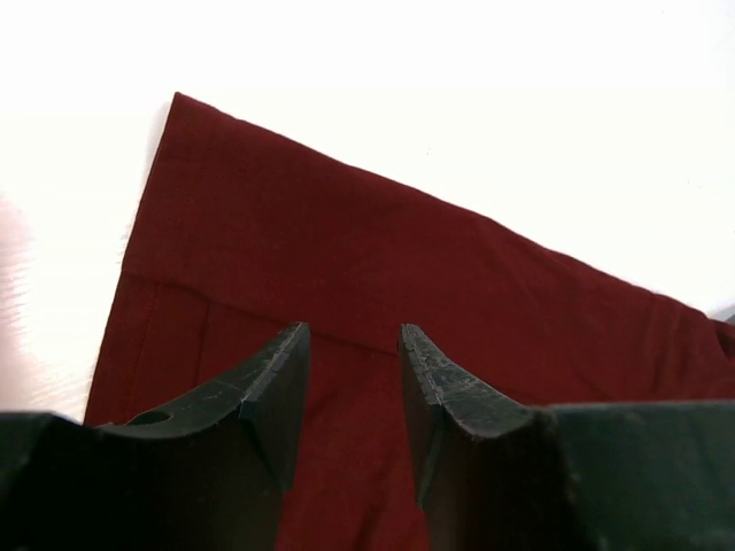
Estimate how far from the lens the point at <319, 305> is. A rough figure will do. 10 in
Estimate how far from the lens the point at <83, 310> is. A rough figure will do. 8 in
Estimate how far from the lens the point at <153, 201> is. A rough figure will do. 9 in
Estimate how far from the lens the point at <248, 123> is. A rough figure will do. 9 in
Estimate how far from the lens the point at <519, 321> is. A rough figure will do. 12 in
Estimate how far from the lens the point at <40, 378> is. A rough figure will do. 8 in
